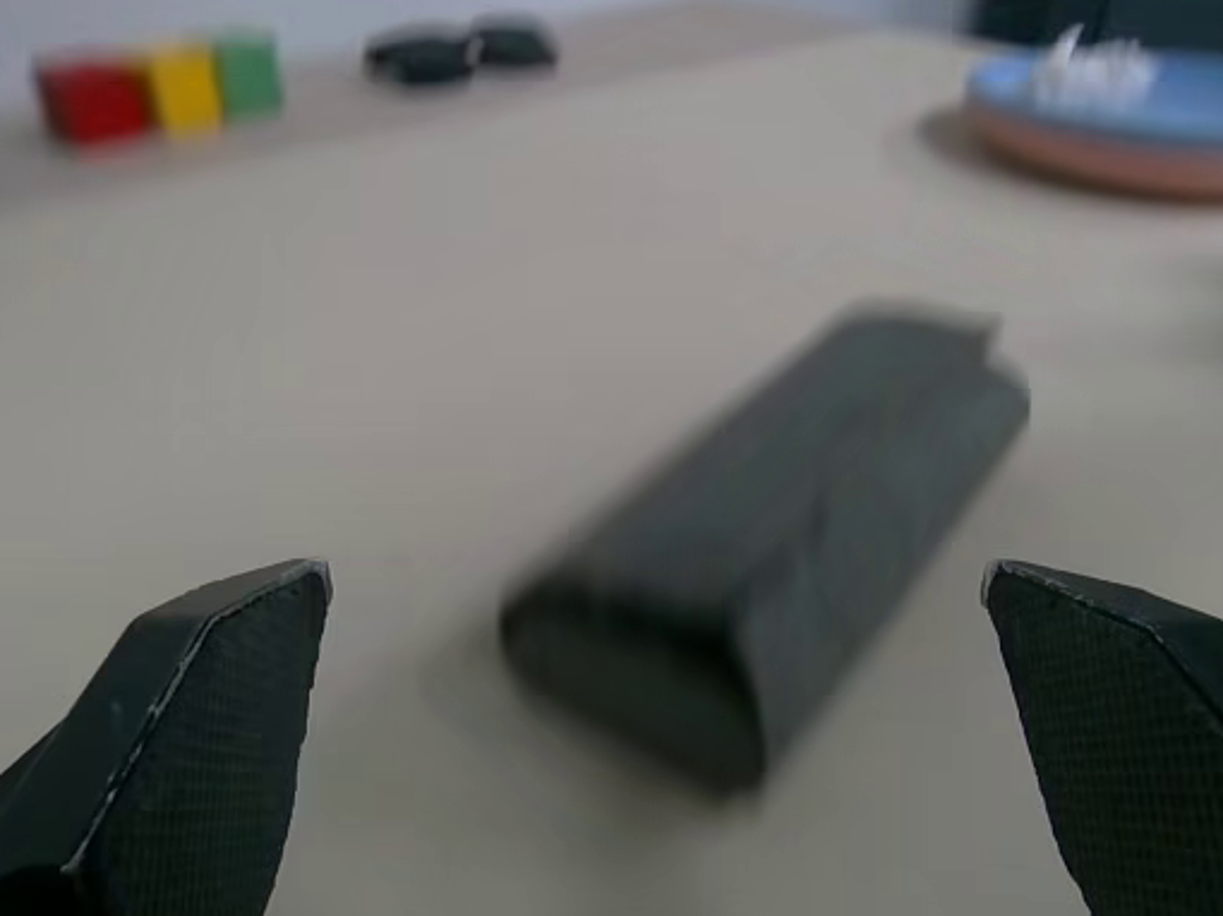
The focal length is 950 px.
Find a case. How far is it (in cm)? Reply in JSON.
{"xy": [785, 543], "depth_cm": 17.7}
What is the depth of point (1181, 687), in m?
0.07
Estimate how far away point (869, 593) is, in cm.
19.0
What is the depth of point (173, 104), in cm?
53.3
